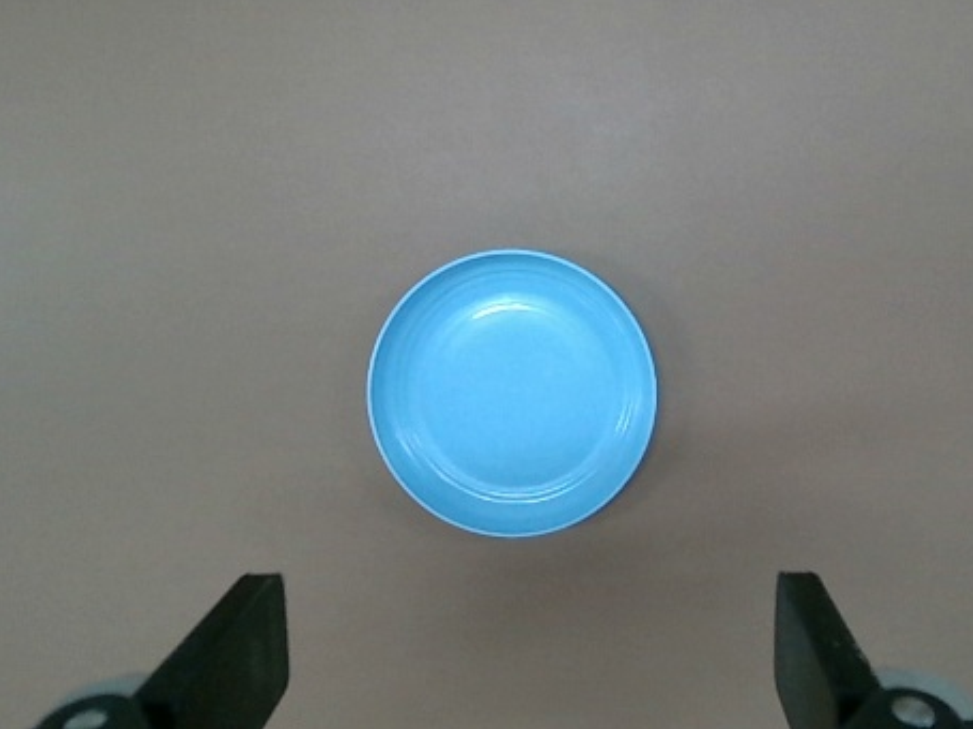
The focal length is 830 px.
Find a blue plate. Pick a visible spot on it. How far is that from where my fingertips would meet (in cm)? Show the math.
Where the fingertips would meet: pixel (534, 590), depth: about 16.4 cm
Blue plate: pixel (510, 385), depth: about 58.3 cm
Ahead = object depth - fingertip depth = 58.3 - 16.4 = 41.9 cm
Right of the fingertips: about -4.3 cm
Down from the fingertips: about 1.4 cm
Straight-line distance = sqrt(ahead^2 + right^2 + down^2) = sqrt(41.9^2 + (-4.3)^2 + 1.4^2) = 42.1 cm
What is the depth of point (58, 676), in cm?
60.1
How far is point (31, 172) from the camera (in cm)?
59.1
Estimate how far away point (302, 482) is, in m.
0.59
